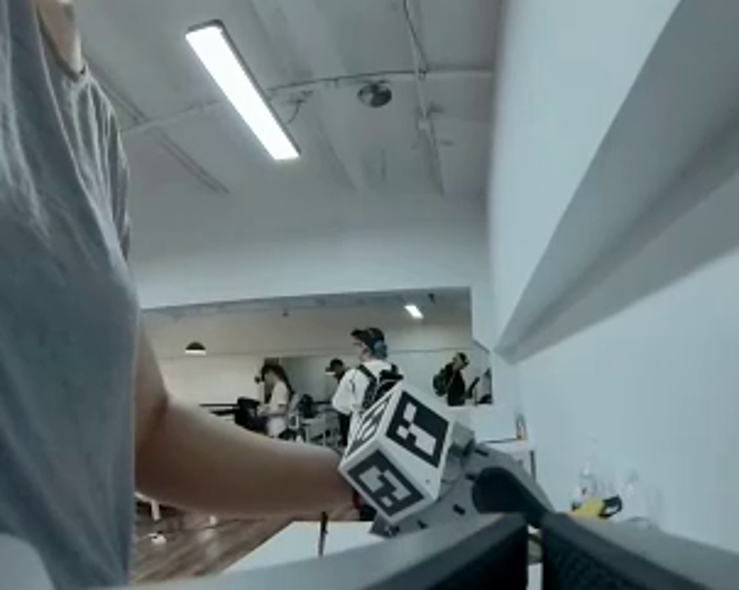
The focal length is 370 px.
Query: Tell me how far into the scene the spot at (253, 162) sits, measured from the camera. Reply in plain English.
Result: In camera coordinates, the spot at (253, 162) has a depth of 11.5 feet.
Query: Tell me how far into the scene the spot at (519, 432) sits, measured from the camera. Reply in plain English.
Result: In camera coordinates, the spot at (519, 432) has a depth of 6.7 feet.
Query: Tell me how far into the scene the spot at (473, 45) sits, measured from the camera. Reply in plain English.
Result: In camera coordinates, the spot at (473, 45) has a depth of 5.9 feet.
